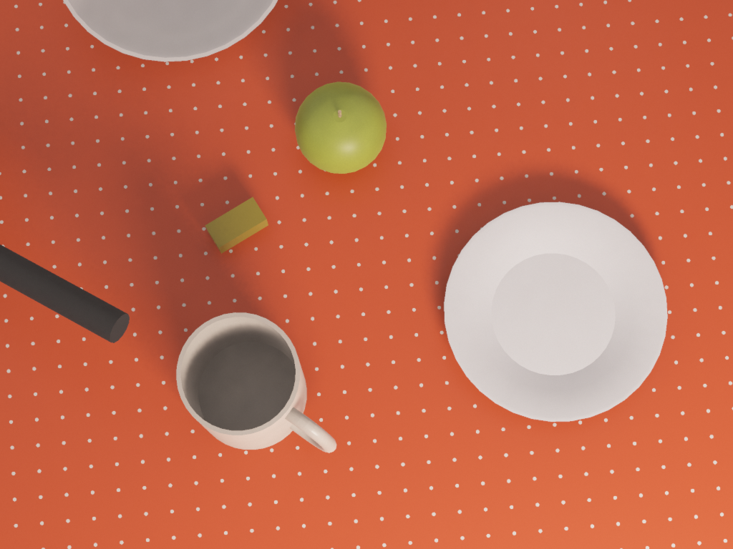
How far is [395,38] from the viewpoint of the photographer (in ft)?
3.970

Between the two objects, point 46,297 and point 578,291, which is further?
point 578,291

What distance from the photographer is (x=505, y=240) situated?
1.167 metres

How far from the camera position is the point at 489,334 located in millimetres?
1160

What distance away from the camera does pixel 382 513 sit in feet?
3.746

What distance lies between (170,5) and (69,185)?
0.518 ft

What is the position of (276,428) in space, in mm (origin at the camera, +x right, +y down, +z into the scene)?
(-60, 104, 1074)

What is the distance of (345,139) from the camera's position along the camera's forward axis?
1135 millimetres

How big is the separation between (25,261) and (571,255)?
1.290ft

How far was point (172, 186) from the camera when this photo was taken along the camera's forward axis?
118.8 centimetres

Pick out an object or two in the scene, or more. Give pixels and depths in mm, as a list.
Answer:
- block (237,225): 1162 mm
- mug (246,383): 1156 mm

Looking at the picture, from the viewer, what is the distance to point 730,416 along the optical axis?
1.154 metres

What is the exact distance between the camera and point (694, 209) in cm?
118.4

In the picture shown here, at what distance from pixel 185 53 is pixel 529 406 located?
35.9cm

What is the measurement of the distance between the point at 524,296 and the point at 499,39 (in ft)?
0.654

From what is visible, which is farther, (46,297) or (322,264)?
(322,264)

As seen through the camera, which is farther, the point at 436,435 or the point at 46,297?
the point at 436,435

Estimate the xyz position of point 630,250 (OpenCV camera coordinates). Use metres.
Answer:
(0.192, -0.017, 1.161)
